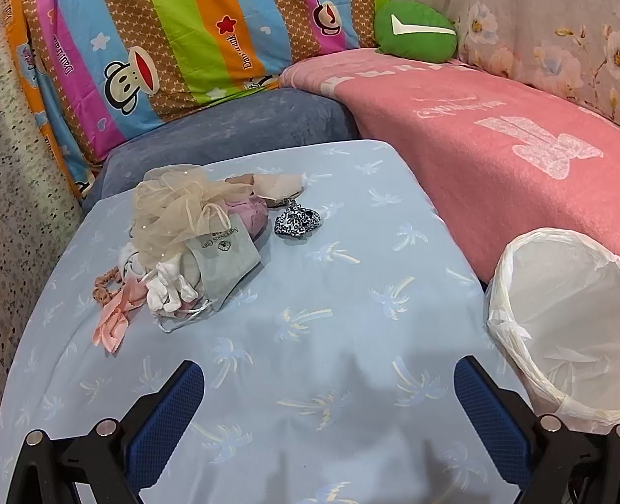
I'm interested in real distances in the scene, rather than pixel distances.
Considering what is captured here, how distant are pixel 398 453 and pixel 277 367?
126 millimetres

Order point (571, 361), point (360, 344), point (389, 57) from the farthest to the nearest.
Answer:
point (389, 57)
point (571, 361)
point (360, 344)

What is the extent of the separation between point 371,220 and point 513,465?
34.2 cm

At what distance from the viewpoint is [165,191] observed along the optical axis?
313 millimetres

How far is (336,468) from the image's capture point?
0.18 meters

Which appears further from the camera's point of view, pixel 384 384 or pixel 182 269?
pixel 182 269

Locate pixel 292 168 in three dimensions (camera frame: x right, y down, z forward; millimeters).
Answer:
(-30, -142, 505)

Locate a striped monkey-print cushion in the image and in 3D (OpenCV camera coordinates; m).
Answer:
[203, 32], at (-0.353, -0.715, 0.761)

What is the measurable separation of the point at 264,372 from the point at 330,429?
7.7 centimetres

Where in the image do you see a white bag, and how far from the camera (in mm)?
(577, 325), 319 mm

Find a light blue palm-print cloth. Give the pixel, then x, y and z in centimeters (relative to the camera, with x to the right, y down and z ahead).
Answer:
[303, 345], at (-0.6, 8.4, 26.6)

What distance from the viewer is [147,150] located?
738 mm

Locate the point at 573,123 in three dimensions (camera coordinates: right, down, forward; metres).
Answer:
(0.641, -0.338, 0.496)

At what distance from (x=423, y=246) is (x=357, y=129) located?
1.988 ft

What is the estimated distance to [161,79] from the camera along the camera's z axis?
803mm

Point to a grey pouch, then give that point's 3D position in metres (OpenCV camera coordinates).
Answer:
(223,258), at (-0.088, 0.006, 0.306)

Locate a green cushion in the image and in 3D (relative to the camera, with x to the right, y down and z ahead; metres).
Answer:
[415,32], at (0.403, -0.899, 0.947)

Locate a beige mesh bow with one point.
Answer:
[174,206]

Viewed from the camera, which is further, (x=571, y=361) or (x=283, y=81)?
(x=283, y=81)

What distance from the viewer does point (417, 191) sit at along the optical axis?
16.35 inches

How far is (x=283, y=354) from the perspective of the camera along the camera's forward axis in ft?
0.86

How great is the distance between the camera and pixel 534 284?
34.8 cm

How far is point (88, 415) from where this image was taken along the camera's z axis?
0.23 m
